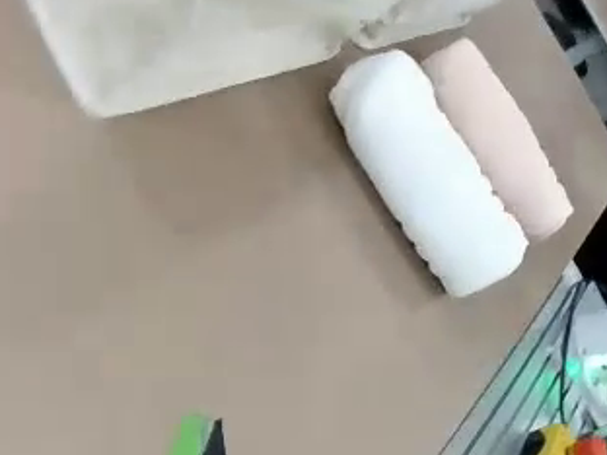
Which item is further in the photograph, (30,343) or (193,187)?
(193,187)

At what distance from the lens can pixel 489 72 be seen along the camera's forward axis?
2.178ft

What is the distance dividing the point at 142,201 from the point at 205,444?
0.307m

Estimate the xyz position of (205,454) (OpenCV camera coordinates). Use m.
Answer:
(-0.020, 0.045, 0.135)

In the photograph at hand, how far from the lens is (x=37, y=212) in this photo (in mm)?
374

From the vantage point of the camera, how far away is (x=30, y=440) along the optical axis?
322mm

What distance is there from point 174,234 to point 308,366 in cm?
12.5

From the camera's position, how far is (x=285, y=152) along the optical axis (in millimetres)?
531

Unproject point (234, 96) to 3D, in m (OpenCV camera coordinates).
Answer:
(-0.053, -0.097, 0.518)

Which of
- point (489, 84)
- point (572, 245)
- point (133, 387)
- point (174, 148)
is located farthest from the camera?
point (572, 245)

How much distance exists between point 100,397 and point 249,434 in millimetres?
98

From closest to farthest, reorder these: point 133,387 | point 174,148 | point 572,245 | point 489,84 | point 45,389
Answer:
point 45,389 → point 133,387 → point 174,148 → point 489,84 → point 572,245

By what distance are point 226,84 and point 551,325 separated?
2.299 feet

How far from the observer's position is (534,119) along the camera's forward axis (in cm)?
87.6

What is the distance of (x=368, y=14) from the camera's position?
551 mm

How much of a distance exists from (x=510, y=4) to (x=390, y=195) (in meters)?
0.583

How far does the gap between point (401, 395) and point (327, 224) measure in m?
0.140

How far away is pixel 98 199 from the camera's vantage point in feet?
1.329

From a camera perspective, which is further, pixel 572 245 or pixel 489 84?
pixel 572 245

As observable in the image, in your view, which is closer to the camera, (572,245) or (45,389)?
(45,389)

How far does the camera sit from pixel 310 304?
488 millimetres

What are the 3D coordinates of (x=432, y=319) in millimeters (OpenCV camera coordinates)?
(106, 77, 573)

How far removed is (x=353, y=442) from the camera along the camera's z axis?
46.3cm
